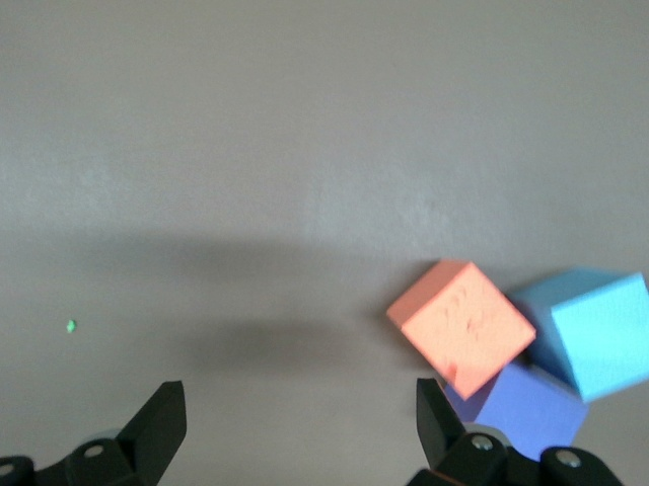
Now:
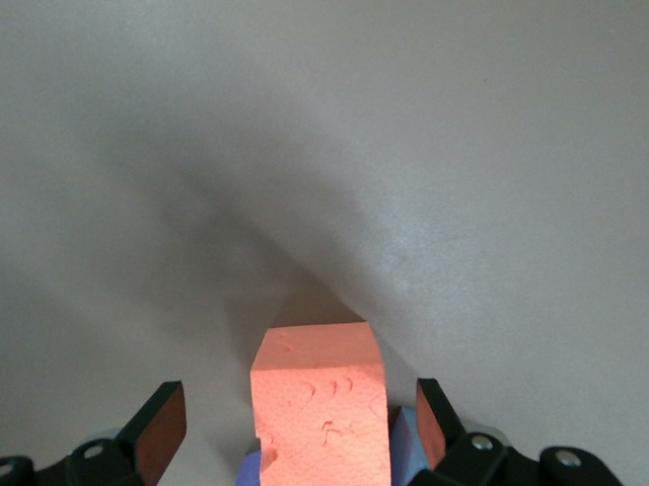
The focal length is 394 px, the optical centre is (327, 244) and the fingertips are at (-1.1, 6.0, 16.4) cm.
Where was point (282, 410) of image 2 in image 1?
[436, 338]
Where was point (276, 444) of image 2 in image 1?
[450, 362]
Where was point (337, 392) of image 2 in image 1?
[460, 302]
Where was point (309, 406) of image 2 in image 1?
[450, 323]
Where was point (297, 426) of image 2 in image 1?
[453, 342]
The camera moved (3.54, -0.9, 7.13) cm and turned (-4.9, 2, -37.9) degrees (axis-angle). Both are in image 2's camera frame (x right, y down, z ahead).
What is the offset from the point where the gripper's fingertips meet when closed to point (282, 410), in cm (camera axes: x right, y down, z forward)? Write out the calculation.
In image 1: (436, 338)
Lens distortion: small
Without the rotation = (436, 338) rotated by (4.9, -2, 37.9) degrees = (352, 346)
Disparity in x = 352 − 282 = 70 px
Pixels from centre = 352 − 327 = 25 px
Depth = (focal length × move right − pixels from centre × move ahead) ÷ disparity = (394 × 3.54 − 25 × 7.13) ÷ 70 = (1394.76 − 178.25) ÷ 70 = 1216.51 ÷ 70 = 17.4 cm
Right of the camera = (x − centre x) × depth ÷ focal length = (282 − 327) × 17.4 ÷ 394 = -2.0 cm
Down from the camera = (y − centre y) × depth ÷ focal length = (410 − 244) × 17.4 ÷ 394 = 7.3 cm
From the fingertips = (right, down, depth) − fingertips = (-2.0, 7.3, 17.4) − (-1.1, 6.0, 16.4) = (-0.9, 1.3, 1.0) cm
Would the fingertips close on that exact spot? maybe
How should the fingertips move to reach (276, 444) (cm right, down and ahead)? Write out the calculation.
In image 1: (450, 362)
Lens distortion: small
Without the rotation = (450, 362) rotated by (4.9, -2, 37.9) degrees = (349, 372)
Disparity in x = 349 − 276 = 73 px
Pixels from centre = 349 − 327 = 22 px
Depth = (focal length × move right − pixels from centre × move ahead) ÷ disparity = (394 × 3.54 − 22 × 7.13) ÷ 73 = (1394.76 − 156.86) ÷ 73 = 1237.9 ÷ 73 = 17.0 cm
Right of the camera = (x − centre x) × depth ÷ focal length = (276 − 327) × 17.0 ÷ 394 = -2.2 cm
Down from the camera = (y − centre y) × depth ÷ focal length = (444 − 244) × 17.0 ÷ 394 = 8.6 cm
From the fingertips = (right, down, depth) − fingertips = (-2.2, 8.6, 17.0) − (-1.1, 6.0, 16.4) = (-1.1, 2.6, 0.6) cm
Would the fingertips close on that exact spot? no
